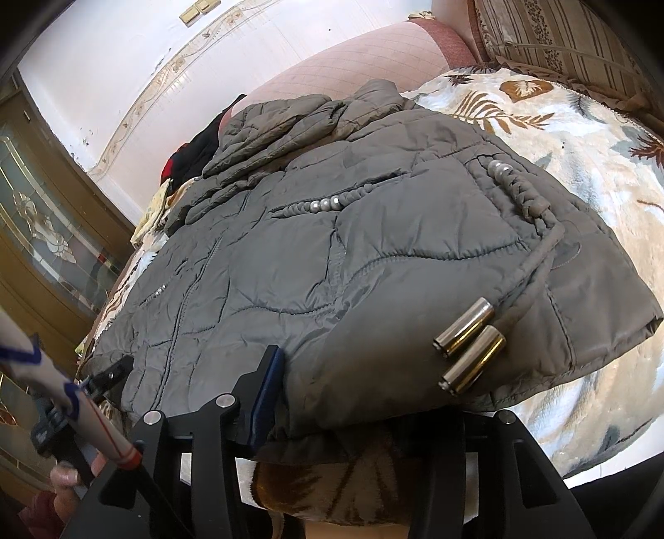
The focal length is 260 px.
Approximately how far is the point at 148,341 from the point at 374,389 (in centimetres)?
22.5

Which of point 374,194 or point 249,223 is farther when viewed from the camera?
point 249,223

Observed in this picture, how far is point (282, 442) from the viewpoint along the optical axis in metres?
0.102

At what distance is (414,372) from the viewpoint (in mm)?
68

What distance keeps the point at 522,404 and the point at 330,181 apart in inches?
8.04

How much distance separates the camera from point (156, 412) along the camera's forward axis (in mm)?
62

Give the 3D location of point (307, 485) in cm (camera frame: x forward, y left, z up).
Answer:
(10.2, 1.1, -10.3)

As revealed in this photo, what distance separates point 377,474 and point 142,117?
138.2cm

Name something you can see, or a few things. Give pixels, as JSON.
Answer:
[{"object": "leaf-patterned blanket", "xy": [581, 137]}]

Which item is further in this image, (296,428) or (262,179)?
(262,179)

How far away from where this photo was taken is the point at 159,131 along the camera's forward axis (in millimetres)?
811

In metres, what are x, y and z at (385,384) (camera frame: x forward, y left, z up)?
(0.072, -0.017, -0.030)

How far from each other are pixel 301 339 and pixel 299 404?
2.9 centimetres

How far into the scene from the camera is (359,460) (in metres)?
0.098

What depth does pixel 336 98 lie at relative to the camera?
51.9 centimetres

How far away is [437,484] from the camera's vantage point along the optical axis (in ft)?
0.139

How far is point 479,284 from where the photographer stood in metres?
0.070

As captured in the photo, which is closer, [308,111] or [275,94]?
[308,111]
